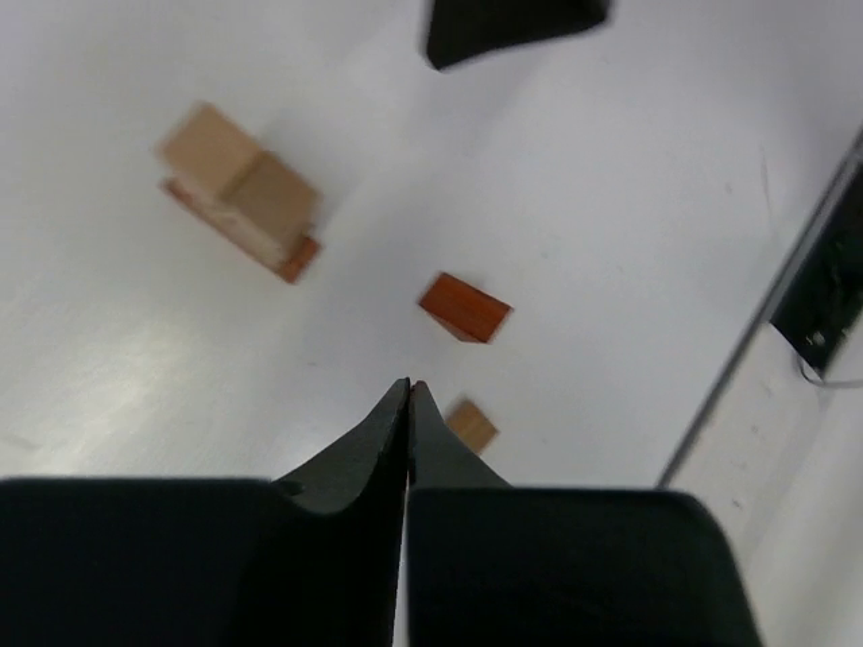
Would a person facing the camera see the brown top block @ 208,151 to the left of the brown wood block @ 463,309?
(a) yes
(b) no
b
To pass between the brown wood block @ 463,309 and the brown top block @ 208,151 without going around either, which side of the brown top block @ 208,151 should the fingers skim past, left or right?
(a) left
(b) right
b
